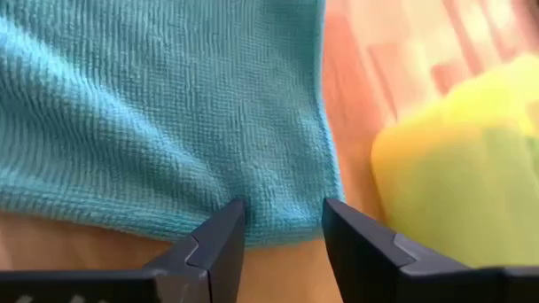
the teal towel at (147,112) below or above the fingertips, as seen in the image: above
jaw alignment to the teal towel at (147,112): 5.1 centimetres to the left, 3.6 centimetres up
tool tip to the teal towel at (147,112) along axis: 0.7 centimetres
